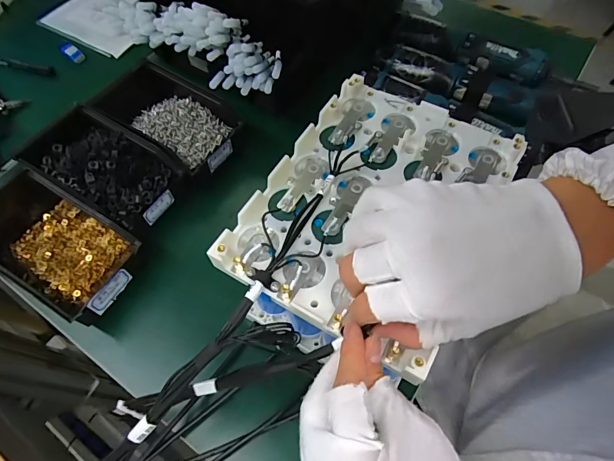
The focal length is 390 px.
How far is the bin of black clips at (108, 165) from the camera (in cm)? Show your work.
Endpoints: (24, 150), (145, 231)
Actual size ~ 18.0 cm
Apparent size = sqrt((145 - 24)**2 + (231 - 150)**2) = 146 px
Depth = focal length * actual size / apparent size = 390 * 18.0 / 146 = 48.1 cm
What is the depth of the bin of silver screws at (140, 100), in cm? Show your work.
Endpoints: (113, 83), (217, 150)
Actual size ~ 16.6 cm
Apparent size = sqrt((217 - 113)**2 + (150 - 83)**2) = 124 px
Depth = focal length * actual size / apparent size = 390 * 16.6 / 124 = 52.2 cm
